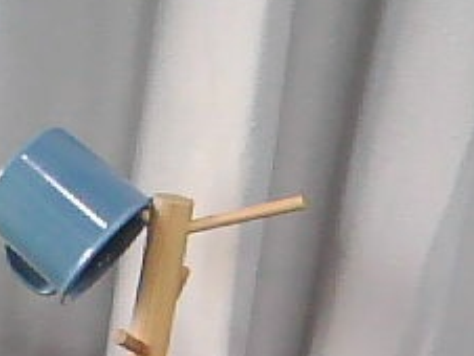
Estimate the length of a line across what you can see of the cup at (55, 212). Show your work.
Physical size ≈ 7.5 cm
Opposite edges: (5, 168), (112, 262)
Size in the image = √((112 - 5)² + (262 - 168)²) = 142 px
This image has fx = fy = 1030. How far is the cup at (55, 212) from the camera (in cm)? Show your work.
Depth = focal length · physical size / size in the image = 1030 · 7.5 / 142 = 54.4 cm
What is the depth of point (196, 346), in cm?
66.8
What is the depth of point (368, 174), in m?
0.64
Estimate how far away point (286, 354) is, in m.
0.70
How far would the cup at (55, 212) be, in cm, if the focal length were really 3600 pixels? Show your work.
Depth = focal length · physical size / size in the image = 3600 · 7.5 / 142 = 190.1 cm
